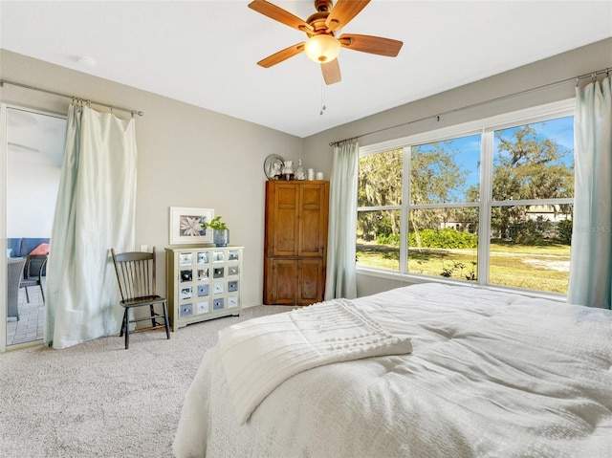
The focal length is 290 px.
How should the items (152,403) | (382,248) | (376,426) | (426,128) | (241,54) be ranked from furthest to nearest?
(382,248) → (426,128) → (241,54) → (152,403) → (376,426)

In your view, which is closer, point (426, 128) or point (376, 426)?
point (376, 426)

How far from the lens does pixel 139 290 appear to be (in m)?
3.29

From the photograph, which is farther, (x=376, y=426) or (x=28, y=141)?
(x=28, y=141)

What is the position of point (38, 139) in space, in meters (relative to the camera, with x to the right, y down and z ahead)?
(-2.59, -0.87, 2.83)

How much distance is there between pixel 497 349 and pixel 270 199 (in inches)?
141

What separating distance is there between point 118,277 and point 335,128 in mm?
3403

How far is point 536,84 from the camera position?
2.59 metres

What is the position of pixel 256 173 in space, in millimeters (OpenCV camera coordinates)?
(-732, -824, 4352)

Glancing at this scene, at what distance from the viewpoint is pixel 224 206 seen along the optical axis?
4031 millimetres

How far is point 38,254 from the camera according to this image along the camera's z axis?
284cm

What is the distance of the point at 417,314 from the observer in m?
1.57

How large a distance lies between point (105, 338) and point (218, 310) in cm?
115

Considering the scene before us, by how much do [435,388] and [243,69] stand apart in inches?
116

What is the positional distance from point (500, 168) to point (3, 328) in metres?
4.93

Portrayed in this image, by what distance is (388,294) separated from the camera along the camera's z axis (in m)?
2.03

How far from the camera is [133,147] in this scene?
314 centimetres

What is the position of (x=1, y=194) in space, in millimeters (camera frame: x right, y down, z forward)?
(-2729, -308, 2625)

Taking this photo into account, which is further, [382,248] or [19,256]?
[382,248]

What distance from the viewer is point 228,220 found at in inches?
160

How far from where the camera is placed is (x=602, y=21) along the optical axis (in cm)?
209

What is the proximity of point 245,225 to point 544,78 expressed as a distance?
3.64 m

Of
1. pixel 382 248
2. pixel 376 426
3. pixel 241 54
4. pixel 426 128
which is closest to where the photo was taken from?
pixel 376 426
